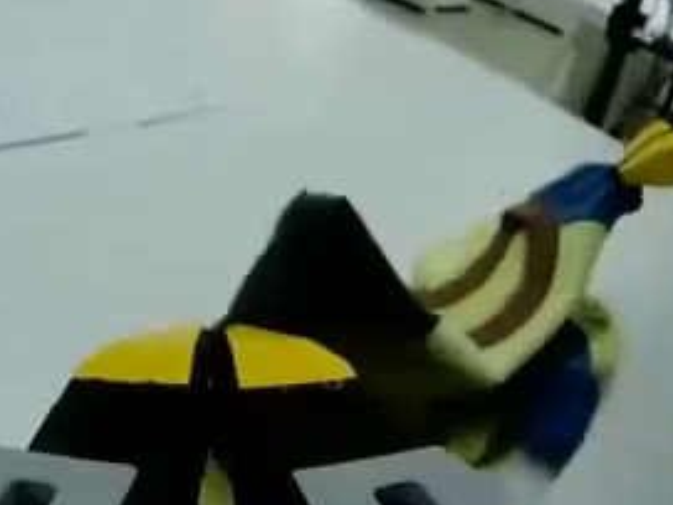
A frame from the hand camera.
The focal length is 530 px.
How much farther off is the surface at x=228, y=261 than the surface at x=496, y=290 (centimeters)? Leave out the unit.
Answer:
6.2
Now determine: the surface at x=191, y=293 or the surface at x=466, y=422, which is farther from the camera?
Answer:
surface at x=191, y=293
Let me know the depth of the surface at x=102, y=120. Answer in centimeters. Leave out the unit.
Answer:
44.0
Depth-wise, the surface at x=411, y=139 or the surface at x=102, y=8: which comes first?
Answer:
surface at x=411, y=139
Estimate the real-world distance between the surface at x=466, y=422 and the surface at x=228, y=261. Answer in centimeters. Leave out the unit.
Answer:
18.6
How far apart are the surface at x=411, y=139 and the surface at x=102, y=8 in real space, point to point (centimeters)? Leave out the unit.
Answer:
50.9
